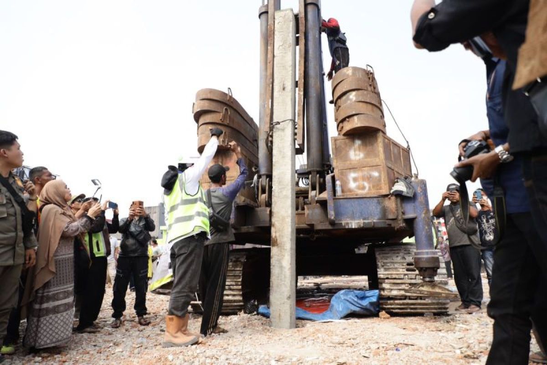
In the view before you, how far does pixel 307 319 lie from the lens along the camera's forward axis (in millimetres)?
4625

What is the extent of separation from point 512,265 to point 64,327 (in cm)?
356

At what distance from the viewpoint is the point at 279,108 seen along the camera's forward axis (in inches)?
179

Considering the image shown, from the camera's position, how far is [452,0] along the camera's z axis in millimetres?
1262

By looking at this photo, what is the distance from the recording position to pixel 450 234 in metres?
5.70

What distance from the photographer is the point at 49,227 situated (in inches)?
140

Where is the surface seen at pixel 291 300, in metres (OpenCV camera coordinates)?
(0.18, 1.23, 4.02)

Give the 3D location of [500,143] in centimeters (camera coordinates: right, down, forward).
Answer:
(91, -16, 154)

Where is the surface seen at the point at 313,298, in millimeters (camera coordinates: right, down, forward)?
(672, 1931, 6414)

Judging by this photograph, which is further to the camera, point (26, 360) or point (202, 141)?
point (202, 141)

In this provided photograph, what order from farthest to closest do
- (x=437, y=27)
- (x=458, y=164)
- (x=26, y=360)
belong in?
(x=26, y=360) > (x=458, y=164) > (x=437, y=27)

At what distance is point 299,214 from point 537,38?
4.02 meters

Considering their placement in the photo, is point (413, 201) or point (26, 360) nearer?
point (26, 360)

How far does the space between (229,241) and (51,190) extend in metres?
1.81

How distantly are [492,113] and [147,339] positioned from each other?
3643mm

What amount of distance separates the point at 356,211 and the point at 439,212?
7.01ft

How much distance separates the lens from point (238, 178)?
4207 mm

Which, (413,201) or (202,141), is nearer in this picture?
(413,201)

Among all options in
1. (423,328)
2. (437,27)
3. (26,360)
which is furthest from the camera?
(423,328)

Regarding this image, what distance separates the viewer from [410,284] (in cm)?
455

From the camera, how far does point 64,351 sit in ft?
11.2

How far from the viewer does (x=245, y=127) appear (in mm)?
6234

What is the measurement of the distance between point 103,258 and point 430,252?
156 inches
